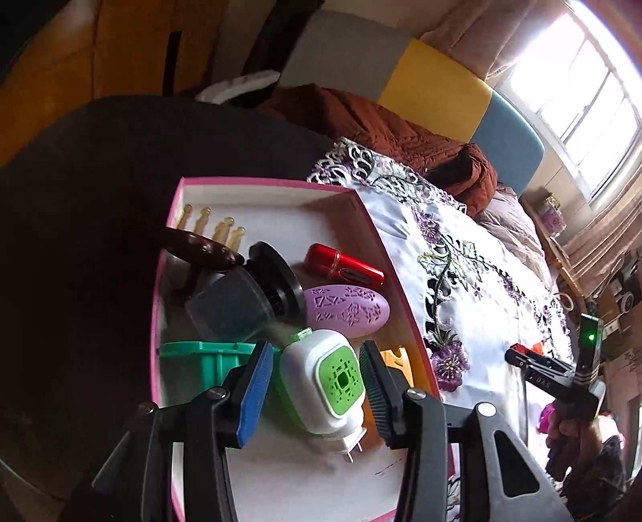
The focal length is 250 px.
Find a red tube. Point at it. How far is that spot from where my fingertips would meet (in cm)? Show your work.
Where the fingertips would meet: pixel (314, 345), depth ≈ 13.1 cm
Red tube: pixel (343, 269), depth ≈ 20.1 cm
Ahead = object depth - fingertip depth = 20.1 - 13.1 = 7.0 cm
Right of the fingertips ≈ 2.3 cm
Down from the fingertips ≈ -4.4 cm
Straight-line distance = √(ahead² + right² + down²) = √(7.0² + 2.3² + (-4.4)²) = 8.6 cm
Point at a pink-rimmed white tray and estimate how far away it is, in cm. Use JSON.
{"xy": [261, 183], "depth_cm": 22.8}
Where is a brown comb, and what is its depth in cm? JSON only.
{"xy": [205, 245], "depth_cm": 13.7}
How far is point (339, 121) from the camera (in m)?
0.545
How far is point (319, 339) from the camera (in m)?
0.132
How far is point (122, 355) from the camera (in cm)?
13.4
